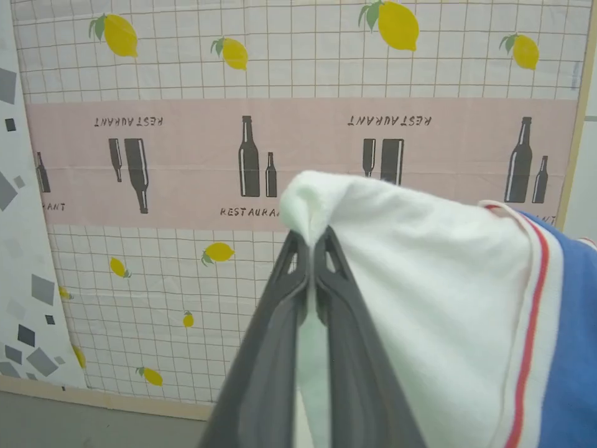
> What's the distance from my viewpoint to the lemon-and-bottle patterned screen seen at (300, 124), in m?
0.644 meters.
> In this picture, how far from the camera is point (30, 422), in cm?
89.6 centimeters.
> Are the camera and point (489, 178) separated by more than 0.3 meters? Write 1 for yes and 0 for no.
1
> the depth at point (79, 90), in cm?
66.3 centimeters.
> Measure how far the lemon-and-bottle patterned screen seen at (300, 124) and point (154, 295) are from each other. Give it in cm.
57.7 centimeters.
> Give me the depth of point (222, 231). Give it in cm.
72.6 centimeters.
